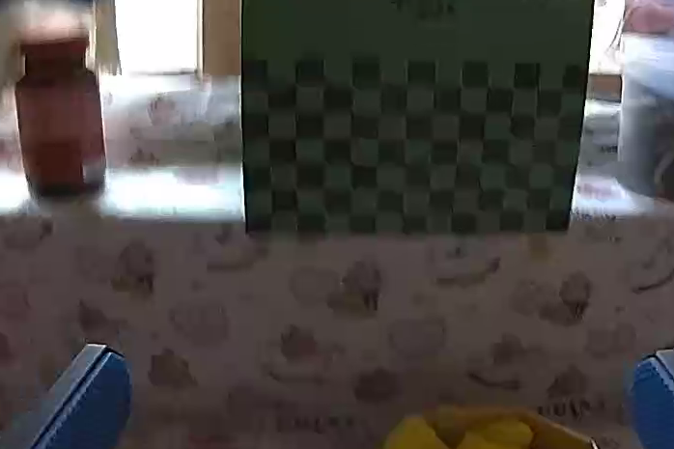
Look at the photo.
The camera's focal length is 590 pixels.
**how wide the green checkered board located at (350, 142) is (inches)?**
3.5

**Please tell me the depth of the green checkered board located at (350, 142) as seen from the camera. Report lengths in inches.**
11.4

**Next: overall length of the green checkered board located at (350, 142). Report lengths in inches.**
6.8

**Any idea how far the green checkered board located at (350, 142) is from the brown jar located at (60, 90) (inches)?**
7.2

